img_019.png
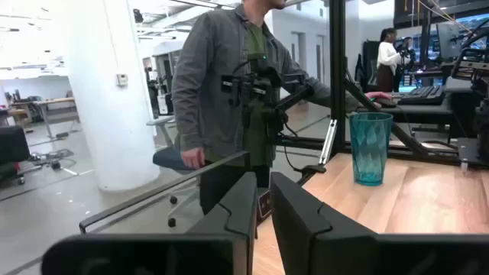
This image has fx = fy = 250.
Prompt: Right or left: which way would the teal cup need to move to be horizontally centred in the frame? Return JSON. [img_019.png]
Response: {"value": "left"}

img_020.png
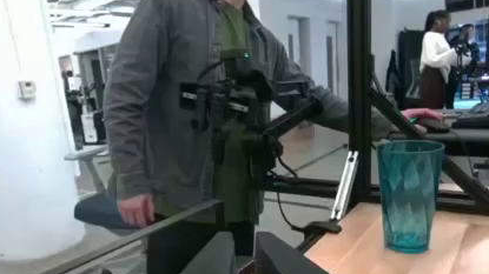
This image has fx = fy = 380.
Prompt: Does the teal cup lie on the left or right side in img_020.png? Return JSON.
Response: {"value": "right"}

